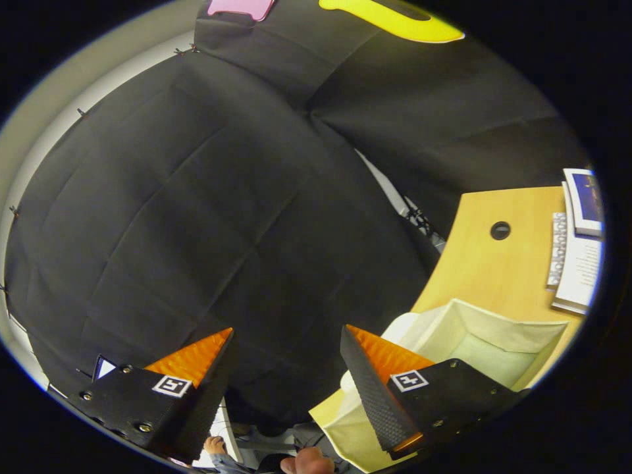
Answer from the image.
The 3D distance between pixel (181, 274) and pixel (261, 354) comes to 46.4 cm.
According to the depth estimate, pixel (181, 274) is 60.6 cm from the camera.
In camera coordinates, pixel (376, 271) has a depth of 83.5 cm.
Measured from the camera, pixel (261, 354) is 70.2 cm away.
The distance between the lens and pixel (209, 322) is 63.5 cm.
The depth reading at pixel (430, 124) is 45.3 cm.
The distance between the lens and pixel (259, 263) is 69.1 cm.
